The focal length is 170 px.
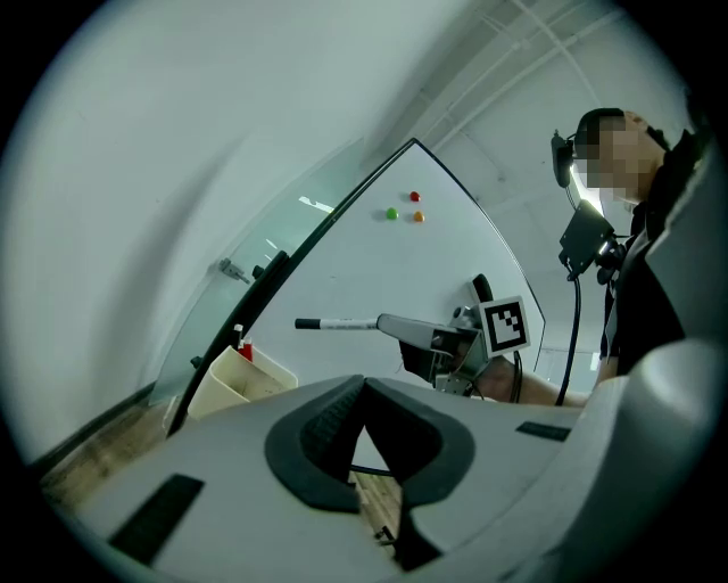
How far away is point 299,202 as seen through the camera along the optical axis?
3.480ft

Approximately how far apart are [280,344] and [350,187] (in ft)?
4.981

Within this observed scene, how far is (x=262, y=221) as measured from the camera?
2.923 feet

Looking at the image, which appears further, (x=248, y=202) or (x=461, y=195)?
(x=248, y=202)

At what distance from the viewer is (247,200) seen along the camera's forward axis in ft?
2.160

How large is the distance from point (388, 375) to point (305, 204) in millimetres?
1177

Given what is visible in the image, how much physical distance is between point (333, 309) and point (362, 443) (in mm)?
312

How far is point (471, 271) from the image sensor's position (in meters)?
0.460

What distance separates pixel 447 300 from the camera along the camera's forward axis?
1.363 feet

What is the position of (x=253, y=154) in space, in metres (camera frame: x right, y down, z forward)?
(-0.406, -0.501, 0.469)

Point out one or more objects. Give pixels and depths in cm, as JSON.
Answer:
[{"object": "tray", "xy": [233, 380], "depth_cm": 19.9}, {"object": "whiteboard marker", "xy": [334, 325], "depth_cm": 23.7}]

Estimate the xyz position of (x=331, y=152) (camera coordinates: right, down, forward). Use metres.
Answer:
(-0.223, -0.970, 1.006)

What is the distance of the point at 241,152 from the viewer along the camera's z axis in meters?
0.415

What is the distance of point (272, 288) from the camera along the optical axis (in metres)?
0.281

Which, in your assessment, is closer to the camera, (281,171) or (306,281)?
(306,281)

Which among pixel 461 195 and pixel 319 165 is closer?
pixel 461 195

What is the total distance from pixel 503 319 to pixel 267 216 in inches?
45.36

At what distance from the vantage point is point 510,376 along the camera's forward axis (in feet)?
0.541
